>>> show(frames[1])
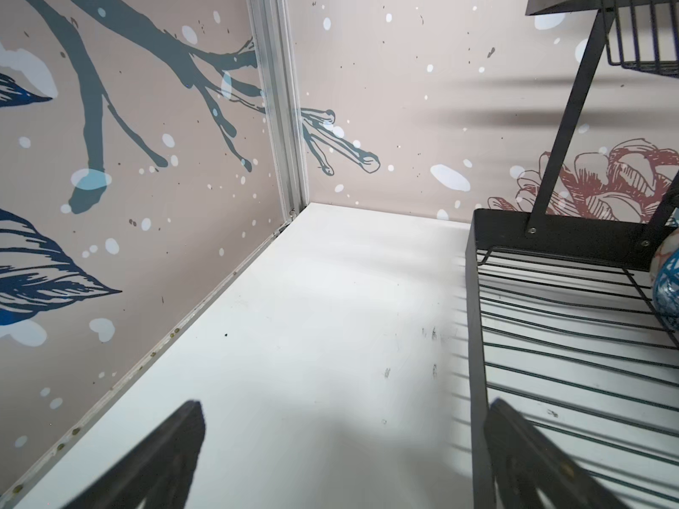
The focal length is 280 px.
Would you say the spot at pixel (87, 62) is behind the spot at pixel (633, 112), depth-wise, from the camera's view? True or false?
False
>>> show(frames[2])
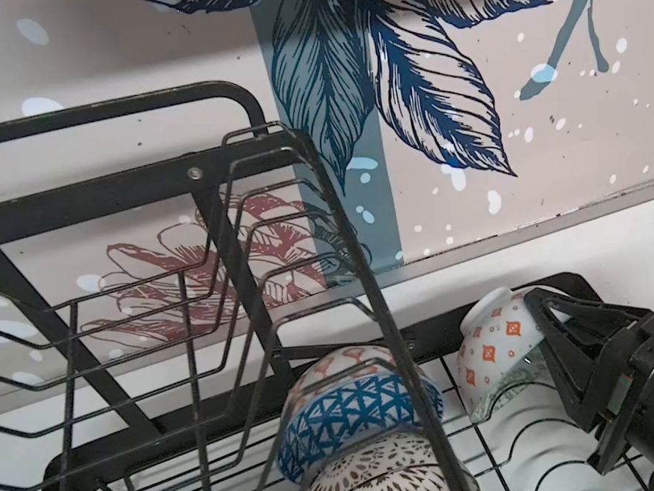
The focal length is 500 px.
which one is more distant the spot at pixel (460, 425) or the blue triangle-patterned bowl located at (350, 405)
The spot at pixel (460, 425)
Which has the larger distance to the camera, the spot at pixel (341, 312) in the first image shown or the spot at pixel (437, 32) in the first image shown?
The spot at pixel (437, 32) in the first image shown
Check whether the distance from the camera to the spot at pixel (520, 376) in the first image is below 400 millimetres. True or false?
True
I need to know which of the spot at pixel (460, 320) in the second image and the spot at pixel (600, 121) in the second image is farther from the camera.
The spot at pixel (600, 121) in the second image
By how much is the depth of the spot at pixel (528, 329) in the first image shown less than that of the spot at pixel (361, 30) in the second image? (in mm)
157 millimetres
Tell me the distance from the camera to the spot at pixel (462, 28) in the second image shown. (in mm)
Around 435 millimetres
